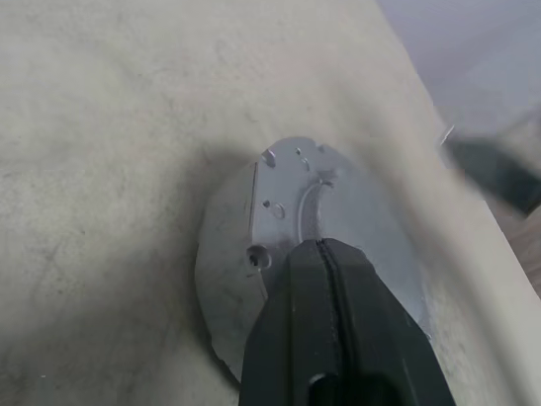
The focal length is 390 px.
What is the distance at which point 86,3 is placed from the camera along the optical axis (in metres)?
0.139

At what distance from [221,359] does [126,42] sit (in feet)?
0.382

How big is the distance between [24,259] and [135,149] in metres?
0.050

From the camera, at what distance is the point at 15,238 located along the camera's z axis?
0.088 meters

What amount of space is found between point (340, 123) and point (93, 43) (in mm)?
167

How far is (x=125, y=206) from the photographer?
112mm

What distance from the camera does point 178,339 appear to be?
0.103 metres

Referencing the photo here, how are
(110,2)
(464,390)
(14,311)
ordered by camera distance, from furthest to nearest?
(464,390) → (110,2) → (14,311)

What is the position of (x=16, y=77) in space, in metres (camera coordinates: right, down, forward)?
(-0.069, -0.034, 0.107)

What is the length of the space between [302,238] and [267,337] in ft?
0.152

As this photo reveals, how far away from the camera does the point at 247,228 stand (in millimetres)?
97

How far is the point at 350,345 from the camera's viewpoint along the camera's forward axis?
0.061m

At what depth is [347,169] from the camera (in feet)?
0.495

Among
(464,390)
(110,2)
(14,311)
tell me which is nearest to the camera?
(14,311)

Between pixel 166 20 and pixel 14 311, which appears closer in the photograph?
pixel 14 311

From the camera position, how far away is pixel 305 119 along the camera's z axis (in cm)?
22.4

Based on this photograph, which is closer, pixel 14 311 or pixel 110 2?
pixel 14 311

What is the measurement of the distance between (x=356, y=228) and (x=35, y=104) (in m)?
0.105

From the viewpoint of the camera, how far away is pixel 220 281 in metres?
0.100

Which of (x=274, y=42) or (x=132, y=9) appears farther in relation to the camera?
(x=274, y=42)

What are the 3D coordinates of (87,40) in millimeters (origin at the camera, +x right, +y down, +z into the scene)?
(-61, -55, 132)

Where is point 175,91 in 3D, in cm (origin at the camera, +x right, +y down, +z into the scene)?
(-3.7, -4.3, 15.3)

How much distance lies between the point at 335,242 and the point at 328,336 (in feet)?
0.091
